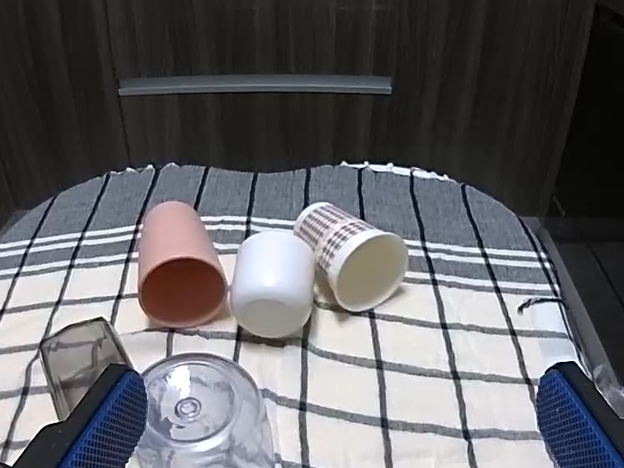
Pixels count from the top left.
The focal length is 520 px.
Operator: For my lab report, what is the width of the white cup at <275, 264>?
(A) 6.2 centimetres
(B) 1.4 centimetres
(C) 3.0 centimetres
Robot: (A) 6.2 centimetres
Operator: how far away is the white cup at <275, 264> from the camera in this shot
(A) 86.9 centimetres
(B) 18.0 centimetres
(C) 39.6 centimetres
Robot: (C) 39.6 centimetres
